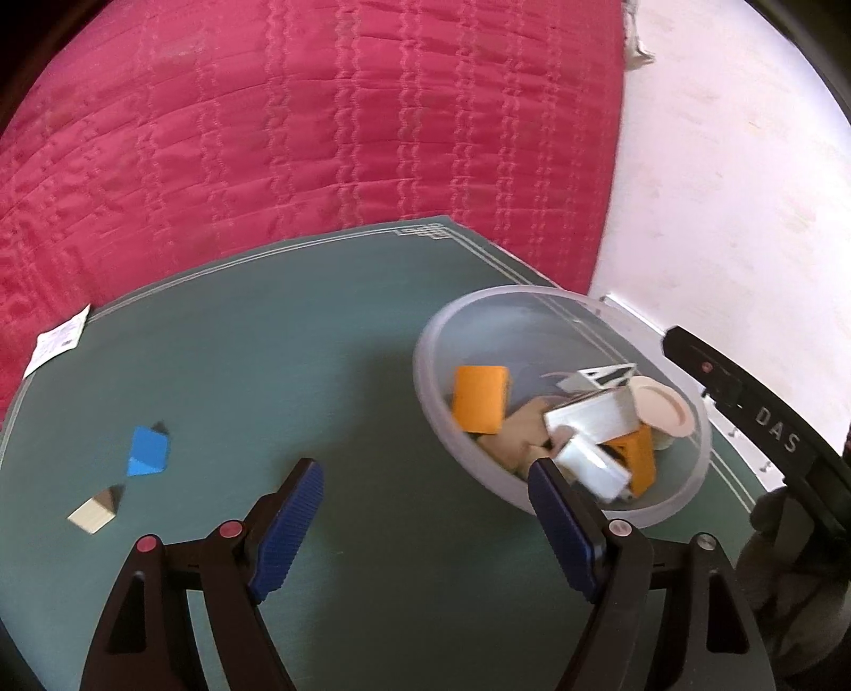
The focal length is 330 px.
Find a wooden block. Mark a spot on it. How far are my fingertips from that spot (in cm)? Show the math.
Where the fingertips would meet: at (427, 458), depth ≈ 13.1 cm
Wooden block: at (480, 399), depth ≈ 19.0 cm
Ahead = object depth - fingertip depth = 19.0 - 13.1 = 5.9 cm
Right of the fingertips ≈ 3.1 cm
Down from the fingertips ≈ -2.0 cm
Total distance = sqrt(ahead^2 + right^2 + down^2) = sqrt(5.9^2 + 3.1^2 + (-2.0)^2) = 7.0 cm
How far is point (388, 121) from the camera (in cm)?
38.7
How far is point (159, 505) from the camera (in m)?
0.14
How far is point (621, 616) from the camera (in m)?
0.04
